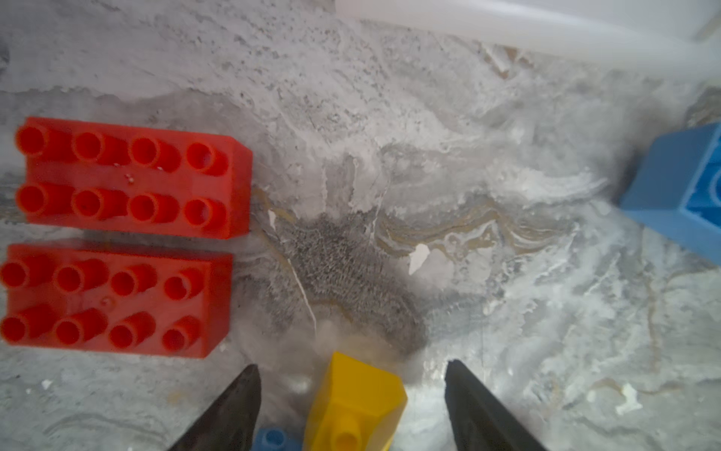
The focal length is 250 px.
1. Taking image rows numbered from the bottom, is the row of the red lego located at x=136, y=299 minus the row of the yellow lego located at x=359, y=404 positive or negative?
positive
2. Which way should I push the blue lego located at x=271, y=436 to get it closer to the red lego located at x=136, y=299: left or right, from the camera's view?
left
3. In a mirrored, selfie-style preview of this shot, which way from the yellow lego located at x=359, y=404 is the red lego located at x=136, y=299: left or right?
right
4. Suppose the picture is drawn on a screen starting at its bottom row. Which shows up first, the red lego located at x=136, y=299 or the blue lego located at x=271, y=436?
the blue lego
